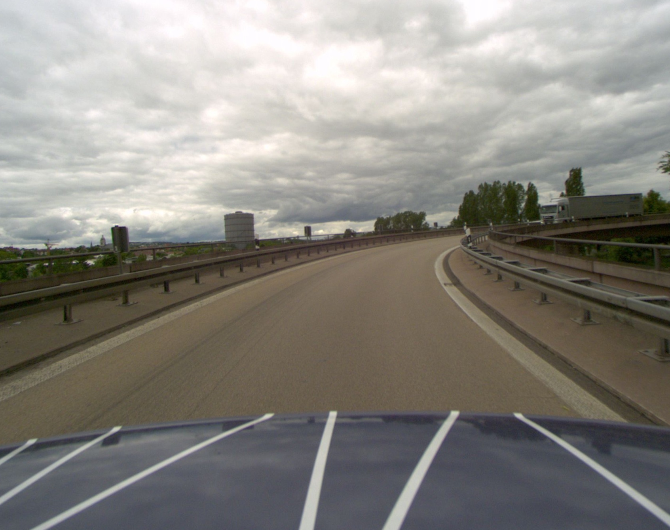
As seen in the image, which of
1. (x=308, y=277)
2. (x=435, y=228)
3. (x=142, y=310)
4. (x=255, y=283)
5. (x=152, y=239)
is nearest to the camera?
(x=142, y=310)

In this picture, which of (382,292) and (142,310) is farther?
(382,292)

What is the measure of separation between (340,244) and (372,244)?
214 inches

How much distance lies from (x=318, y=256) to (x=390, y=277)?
8630mm

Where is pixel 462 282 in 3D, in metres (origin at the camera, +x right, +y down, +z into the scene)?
(3.41, 0.45, 9.81)

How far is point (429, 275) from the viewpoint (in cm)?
1170

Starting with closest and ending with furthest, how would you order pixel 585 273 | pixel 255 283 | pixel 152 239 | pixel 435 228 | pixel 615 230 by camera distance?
pixel 585 273 < pixel 152 239 < pixel 255 283 < pixel 435 228 < pixel 615 230

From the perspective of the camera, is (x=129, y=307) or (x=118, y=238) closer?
(x=118, y=238)

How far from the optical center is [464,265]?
514 inches

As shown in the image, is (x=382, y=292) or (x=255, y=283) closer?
(x=382, y=292)

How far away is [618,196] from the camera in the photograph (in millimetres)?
48667

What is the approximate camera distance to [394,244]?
92.1ft

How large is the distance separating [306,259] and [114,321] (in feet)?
37.6

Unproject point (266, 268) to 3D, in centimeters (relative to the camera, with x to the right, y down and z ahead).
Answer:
(-274, 10, 1434)

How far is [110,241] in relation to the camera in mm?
6981

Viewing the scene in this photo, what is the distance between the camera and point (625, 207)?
49.2 meters

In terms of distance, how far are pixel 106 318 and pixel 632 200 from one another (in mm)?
63082

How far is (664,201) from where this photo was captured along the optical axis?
60.6m

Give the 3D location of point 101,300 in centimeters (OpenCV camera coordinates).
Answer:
(-387, 56, 603)

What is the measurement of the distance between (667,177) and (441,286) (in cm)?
511

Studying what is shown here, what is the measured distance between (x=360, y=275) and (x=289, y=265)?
167 inches

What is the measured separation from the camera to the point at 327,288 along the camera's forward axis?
9.84m

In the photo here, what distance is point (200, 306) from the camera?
7885mm
